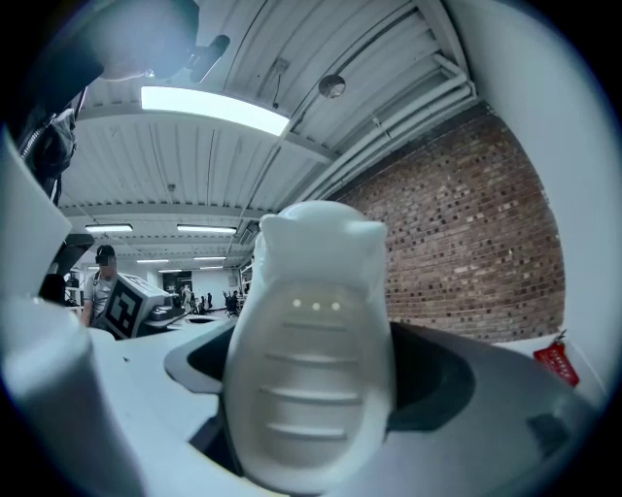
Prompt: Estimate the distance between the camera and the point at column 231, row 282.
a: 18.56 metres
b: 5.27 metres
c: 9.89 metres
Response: b: 5.27 metres

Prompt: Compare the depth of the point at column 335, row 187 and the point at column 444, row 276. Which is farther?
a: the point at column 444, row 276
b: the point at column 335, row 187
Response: b: the point at column 335, row 187

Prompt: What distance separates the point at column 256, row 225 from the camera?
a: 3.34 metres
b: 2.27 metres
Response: a: 3.34 metres

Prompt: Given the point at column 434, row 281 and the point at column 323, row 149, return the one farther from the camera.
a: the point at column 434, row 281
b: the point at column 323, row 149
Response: b: the point at column 323, row 149

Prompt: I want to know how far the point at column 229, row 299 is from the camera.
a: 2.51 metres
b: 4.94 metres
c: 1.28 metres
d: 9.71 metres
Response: b: 4.94 metres

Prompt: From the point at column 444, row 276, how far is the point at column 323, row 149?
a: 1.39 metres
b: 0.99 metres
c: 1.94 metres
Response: c: 1.94 metres

